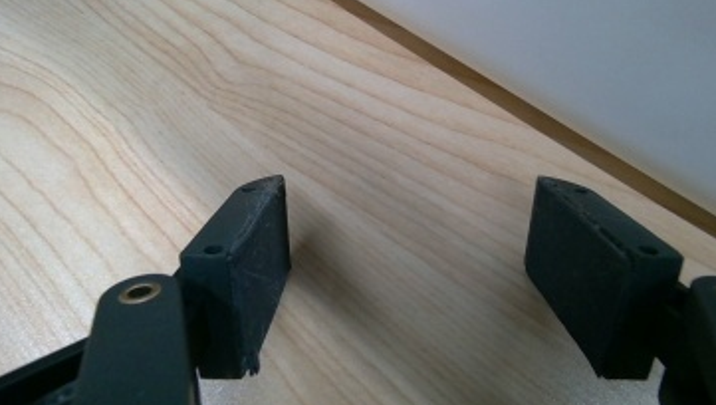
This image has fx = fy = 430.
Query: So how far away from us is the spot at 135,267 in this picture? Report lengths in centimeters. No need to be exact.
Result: The spot at 135,267 sits 11 centimeters from the camera.
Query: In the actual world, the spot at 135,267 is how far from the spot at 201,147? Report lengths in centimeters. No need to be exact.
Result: The straight-line distance between the spot at 135,267 and the spot at 201,147 is 4 centimeters.
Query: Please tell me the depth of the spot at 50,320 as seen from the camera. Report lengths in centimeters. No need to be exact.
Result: The depth of the spot at 50,320 is 10 centimeters.
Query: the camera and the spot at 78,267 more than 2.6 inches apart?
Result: Yes
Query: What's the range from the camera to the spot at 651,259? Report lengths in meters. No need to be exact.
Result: The camera is separated from the spot at 651,259 by 0.06 meters.
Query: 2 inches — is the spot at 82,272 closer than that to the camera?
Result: No
